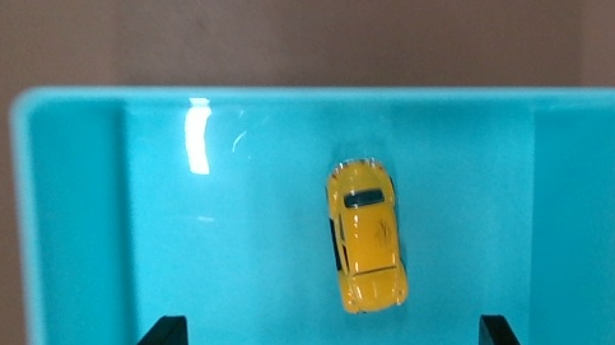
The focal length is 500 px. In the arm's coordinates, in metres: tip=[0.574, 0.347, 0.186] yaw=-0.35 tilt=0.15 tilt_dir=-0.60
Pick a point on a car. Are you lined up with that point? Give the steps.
Car: at (364, 252)
Where the gripper would land: (313, 195)
Offset right in the image ≈ 0.031 m
Offset up in the image ≈ -0.028 m
Image right, in the arm's axes = (cos(yaw), sin(yaw)) = (cos(-0.35), sin(-0.35)) = (0.939, -0.343)
Image up, in the arm's axes = (-sin(yaw), cos(yaw)) = (0.343, 0.939)
Move = offset right * image right + offset up * image up = 0.031 * (0.939, -0.343) + (-0.028) * (0.343, 0.939) = (0.020, -0.037) m
New position = tip + move = (0.574, 0.347) + (0.020, -0.037) = (0.594, 0.310) m
Length of the move = sqrt(0.020^2 + (-0.037)^2) = 0.042 m
Lined up (within 0.02 m)? 0.042 >= 0.02, so no
